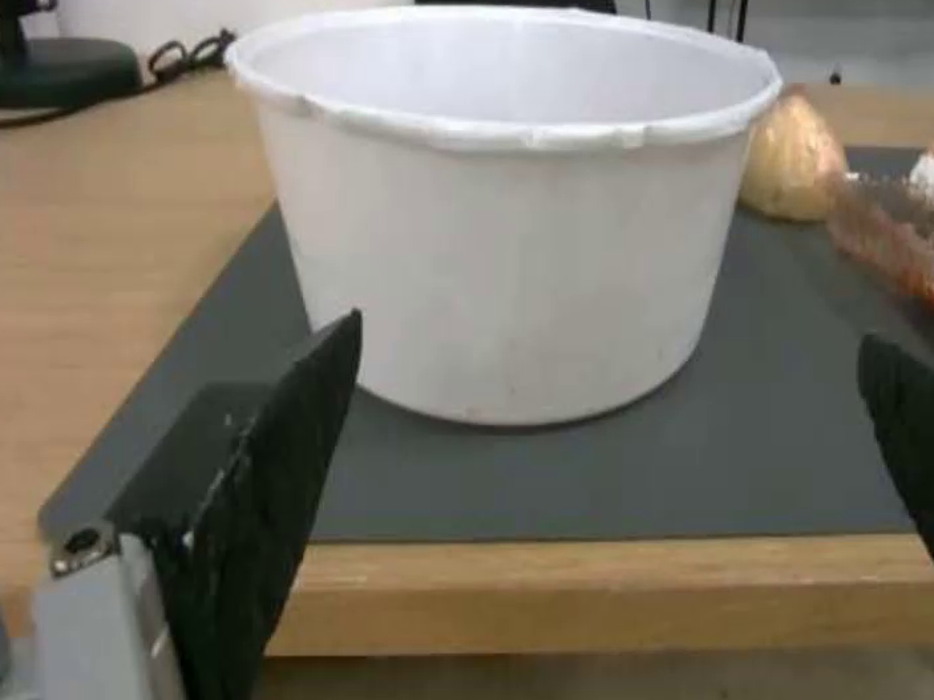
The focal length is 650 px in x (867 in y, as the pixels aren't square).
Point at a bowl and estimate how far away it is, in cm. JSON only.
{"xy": [505, 218], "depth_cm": 20.0}
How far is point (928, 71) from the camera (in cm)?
297.0
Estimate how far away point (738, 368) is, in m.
0.288
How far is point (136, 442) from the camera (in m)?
0.229
